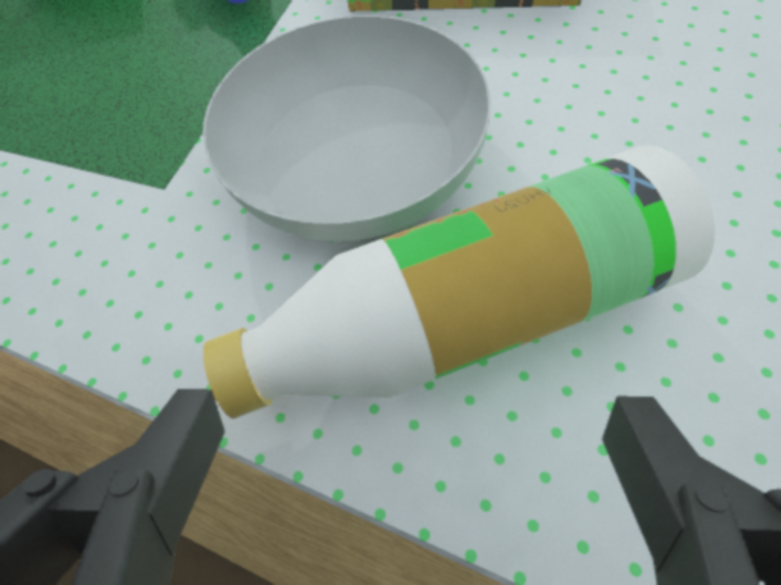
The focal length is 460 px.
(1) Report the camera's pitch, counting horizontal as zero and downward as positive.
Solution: 63°
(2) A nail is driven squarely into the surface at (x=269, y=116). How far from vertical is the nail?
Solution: 41°
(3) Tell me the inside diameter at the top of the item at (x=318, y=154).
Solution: 13.3 centimeters
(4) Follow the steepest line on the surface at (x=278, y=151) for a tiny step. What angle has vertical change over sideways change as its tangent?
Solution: 0°
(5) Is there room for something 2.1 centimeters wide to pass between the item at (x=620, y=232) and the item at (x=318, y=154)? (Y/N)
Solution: N
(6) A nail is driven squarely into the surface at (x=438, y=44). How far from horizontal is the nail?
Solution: 6°
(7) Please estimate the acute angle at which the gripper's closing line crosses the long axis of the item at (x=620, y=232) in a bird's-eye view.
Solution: 22°
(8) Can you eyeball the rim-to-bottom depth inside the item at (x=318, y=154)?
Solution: 3.1 centimeters
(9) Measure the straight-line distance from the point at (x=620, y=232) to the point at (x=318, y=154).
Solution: 15.8 centimeters
